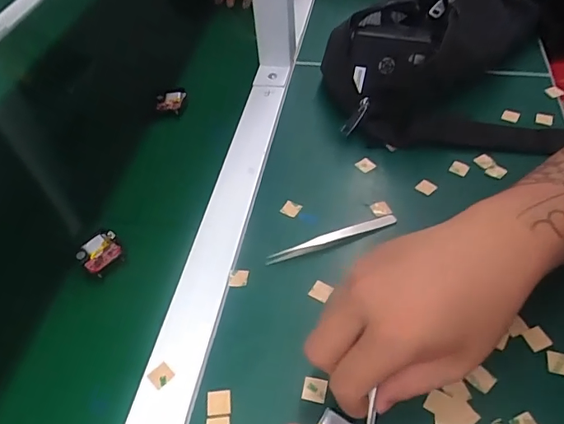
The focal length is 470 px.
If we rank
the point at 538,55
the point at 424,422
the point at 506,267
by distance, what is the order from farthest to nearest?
the point at 538,55, the point at 424,422, the point at 506,267

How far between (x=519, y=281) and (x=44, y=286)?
1011mm

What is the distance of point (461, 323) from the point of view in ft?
0.807

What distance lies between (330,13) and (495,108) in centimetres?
37.2

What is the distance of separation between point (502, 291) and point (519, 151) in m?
0.260

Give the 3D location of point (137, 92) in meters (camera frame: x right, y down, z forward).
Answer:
(-0.426, -0.353, 1.381)

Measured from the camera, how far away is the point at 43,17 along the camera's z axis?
1.171m

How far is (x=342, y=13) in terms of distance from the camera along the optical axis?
77.0 centimetres

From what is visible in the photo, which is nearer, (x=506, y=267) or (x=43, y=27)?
(x=506, y=267)

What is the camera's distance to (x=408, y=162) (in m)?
0.462

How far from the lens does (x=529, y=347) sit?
0.329 m

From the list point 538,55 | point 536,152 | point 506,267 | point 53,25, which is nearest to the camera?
point 506,267

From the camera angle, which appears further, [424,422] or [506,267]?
[424,422]

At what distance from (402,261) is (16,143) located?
2.596 ft

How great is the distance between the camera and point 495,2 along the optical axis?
21.57 inches

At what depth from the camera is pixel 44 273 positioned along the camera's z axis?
1013 mm

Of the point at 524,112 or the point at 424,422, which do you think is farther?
the point at 524,112

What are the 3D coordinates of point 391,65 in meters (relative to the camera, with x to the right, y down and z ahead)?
(0.109, -0.146, 0.464)

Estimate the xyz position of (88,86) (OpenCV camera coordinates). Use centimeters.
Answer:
(-57.0, -36.9, 137.6)

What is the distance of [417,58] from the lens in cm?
45.9

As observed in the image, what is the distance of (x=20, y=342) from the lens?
3.304 feet

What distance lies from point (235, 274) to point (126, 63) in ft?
3.610

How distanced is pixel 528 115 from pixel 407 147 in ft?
0.476
